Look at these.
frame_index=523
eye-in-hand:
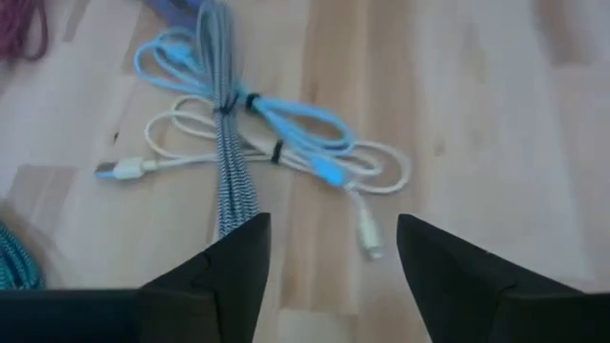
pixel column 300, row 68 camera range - 230 mm.
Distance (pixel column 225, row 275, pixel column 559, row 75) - 276 mm.
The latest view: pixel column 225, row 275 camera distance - 65 mm.
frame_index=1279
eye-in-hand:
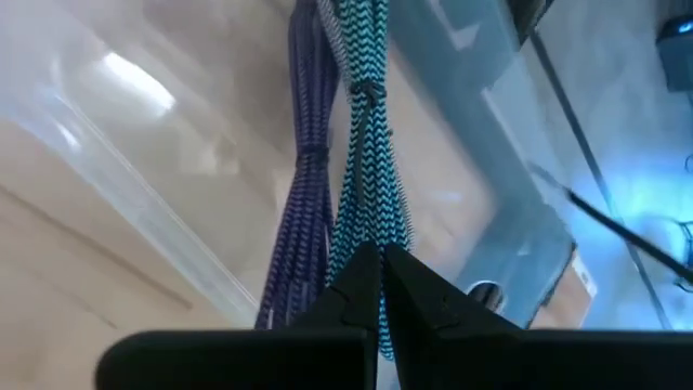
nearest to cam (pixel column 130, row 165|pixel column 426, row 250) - Pixel column 130, row 165.
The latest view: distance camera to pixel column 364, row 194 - 110 mm.
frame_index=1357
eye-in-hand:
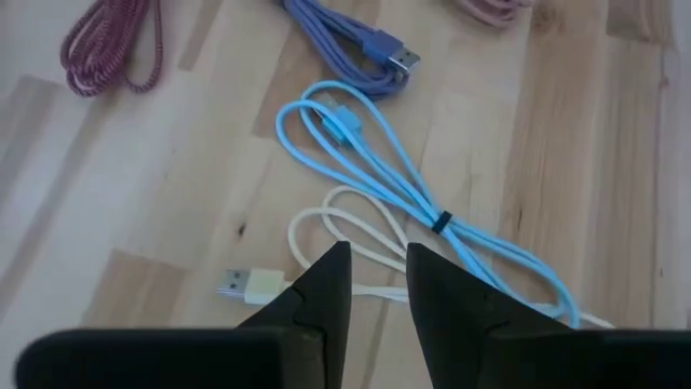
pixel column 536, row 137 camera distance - 186 mm.
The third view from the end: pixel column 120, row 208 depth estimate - 193 mm.
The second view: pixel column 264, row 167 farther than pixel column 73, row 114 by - 39 mm.
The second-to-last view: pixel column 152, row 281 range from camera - 149 mm.
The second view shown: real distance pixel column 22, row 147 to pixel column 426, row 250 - 202 mm.
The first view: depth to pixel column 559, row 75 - 226 mm.
